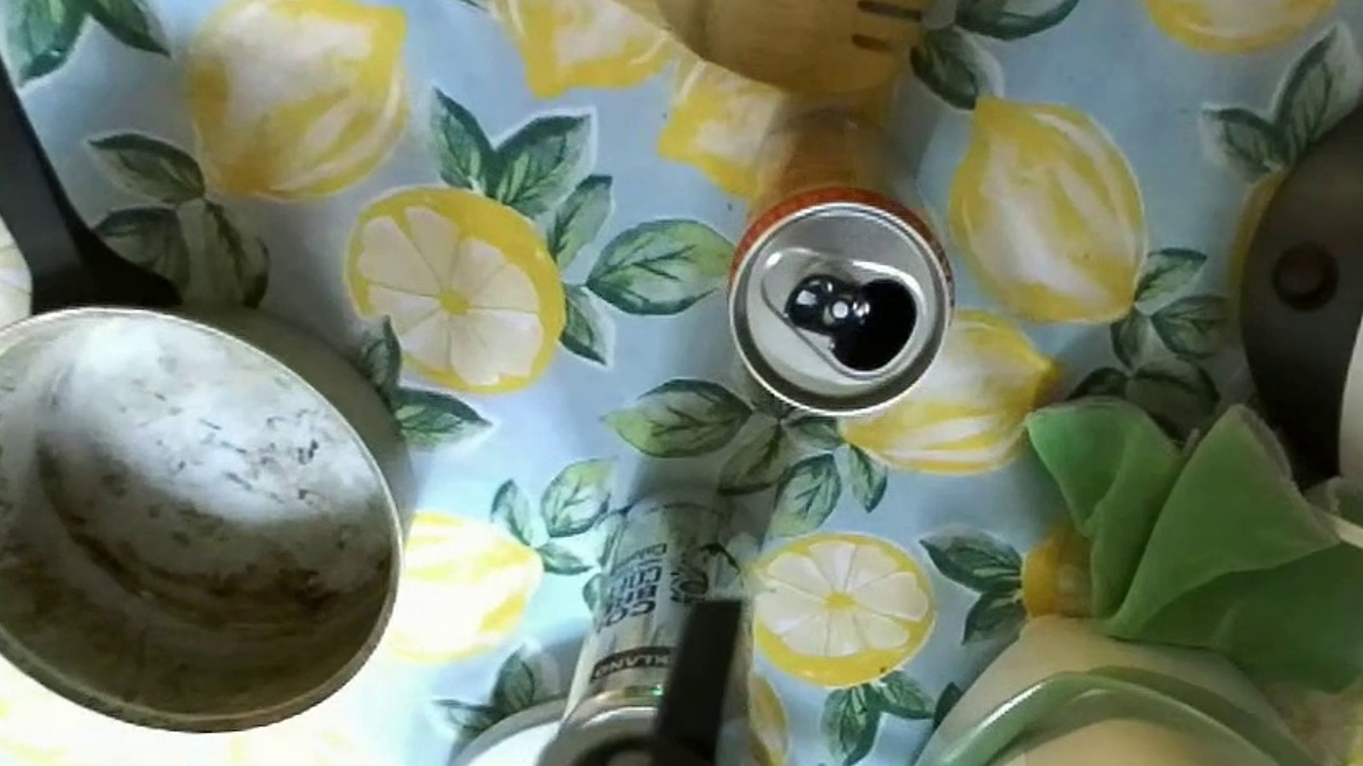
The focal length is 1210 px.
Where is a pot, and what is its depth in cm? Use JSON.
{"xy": [157, 448], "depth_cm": 46.1}
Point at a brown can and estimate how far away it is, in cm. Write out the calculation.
Position in the image: (838, 289)
Edges: (743, 240), (951, 291)
Size in the image = √((951 - 743)² + (291 - 240)²) = 214 px
Actual size ≈ 5.2 cm
Distance = focal length · actual size / size in the image = 1210 · 5.2 / 214 = 29.4 cm
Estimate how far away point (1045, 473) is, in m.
0.48
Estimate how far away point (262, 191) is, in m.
0.42
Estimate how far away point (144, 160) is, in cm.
41.9
